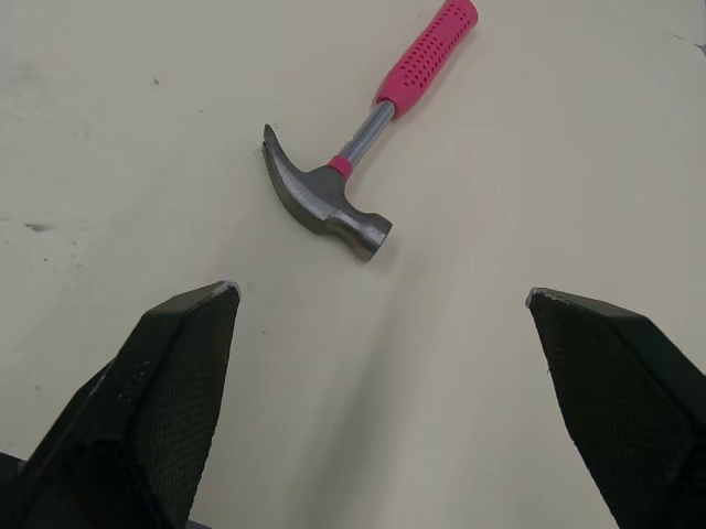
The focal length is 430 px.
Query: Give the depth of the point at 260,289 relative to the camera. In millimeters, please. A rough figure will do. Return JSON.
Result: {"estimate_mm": 179}
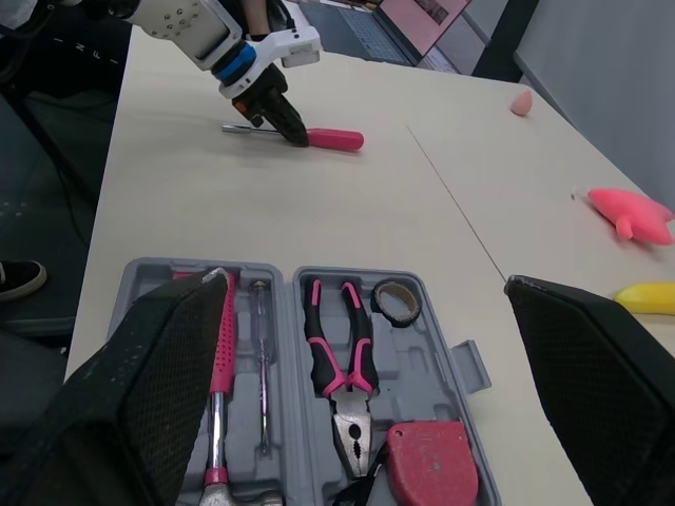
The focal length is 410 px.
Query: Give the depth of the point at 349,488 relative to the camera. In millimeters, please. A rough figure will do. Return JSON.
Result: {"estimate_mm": 249}
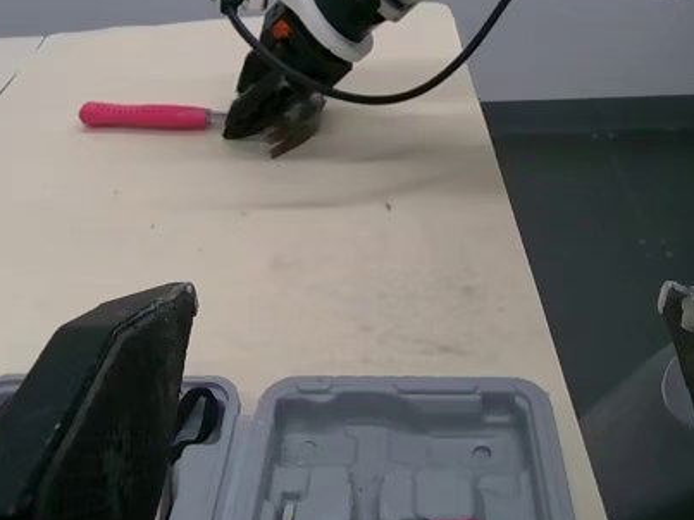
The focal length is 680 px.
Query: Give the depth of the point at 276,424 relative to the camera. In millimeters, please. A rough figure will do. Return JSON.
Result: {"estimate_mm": 274}
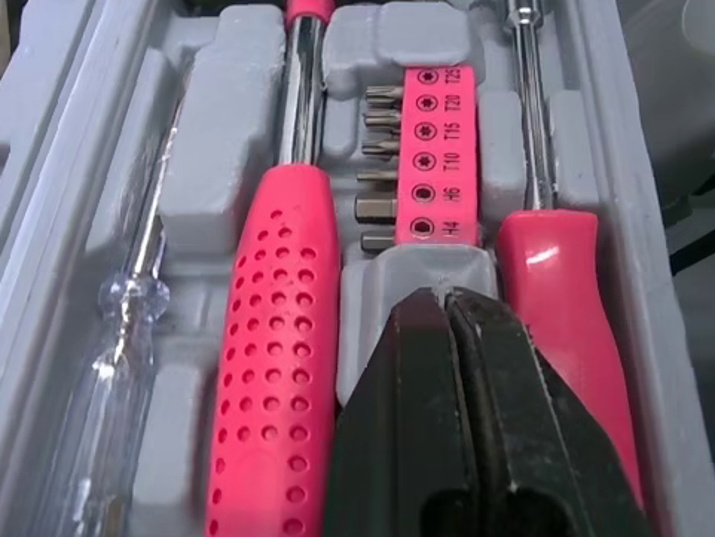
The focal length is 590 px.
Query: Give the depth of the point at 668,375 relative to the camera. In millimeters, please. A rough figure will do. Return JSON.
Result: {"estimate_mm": 100}
